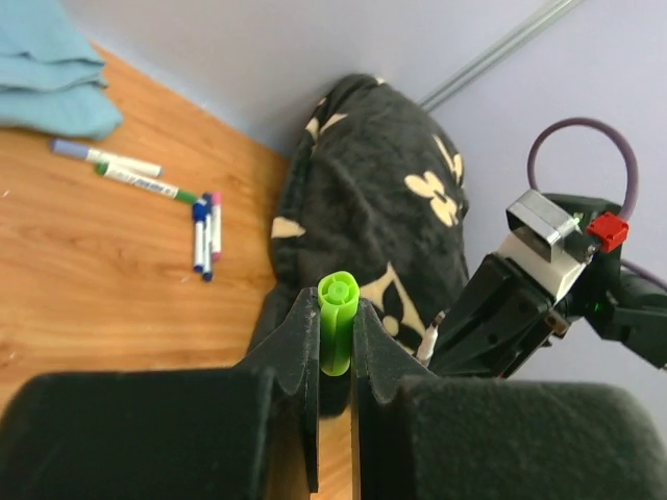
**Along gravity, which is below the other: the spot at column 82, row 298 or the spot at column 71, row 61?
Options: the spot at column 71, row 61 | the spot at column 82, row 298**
the spot at column 82, row 298

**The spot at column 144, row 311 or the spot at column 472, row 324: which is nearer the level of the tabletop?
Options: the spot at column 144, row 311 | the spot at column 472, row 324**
the spot at column 144, row 311

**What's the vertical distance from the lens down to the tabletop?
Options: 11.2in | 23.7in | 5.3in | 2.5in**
11.2in

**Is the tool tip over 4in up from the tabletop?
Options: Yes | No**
Yes

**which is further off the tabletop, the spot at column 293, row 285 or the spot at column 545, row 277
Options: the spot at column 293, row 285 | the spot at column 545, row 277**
the spot at column 545, row 277

